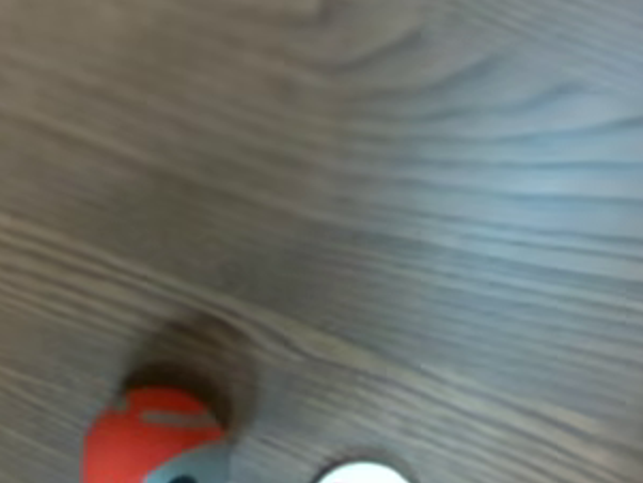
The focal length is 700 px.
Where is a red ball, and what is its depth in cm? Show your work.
Pixel: (152, 473)
Edges: (84, 459), (227, 459)
Size in pixels = 227 - 84 = 143 px
Real size ~ 5.4 cm
Depth = focal length * real size / size in pixels = 700 * 5.4 / 143 = 26.4 cm
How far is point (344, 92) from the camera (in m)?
0.269
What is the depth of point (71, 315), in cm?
30.0
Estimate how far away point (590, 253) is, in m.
0.274
